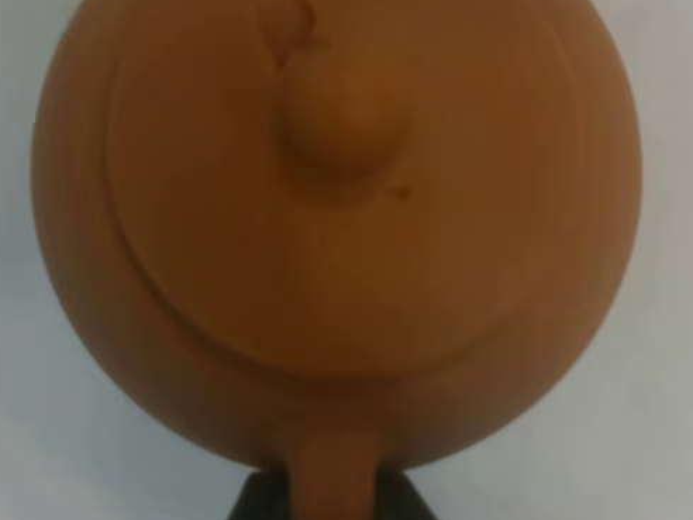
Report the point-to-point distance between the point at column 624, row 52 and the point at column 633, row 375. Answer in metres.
Approximately 0.081m
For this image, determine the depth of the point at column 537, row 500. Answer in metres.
Approximately 0.244m
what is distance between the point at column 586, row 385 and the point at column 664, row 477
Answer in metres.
Approximately 0.032m
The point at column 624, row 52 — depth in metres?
Approximately 0.202m
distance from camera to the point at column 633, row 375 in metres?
Approximately 0.225m
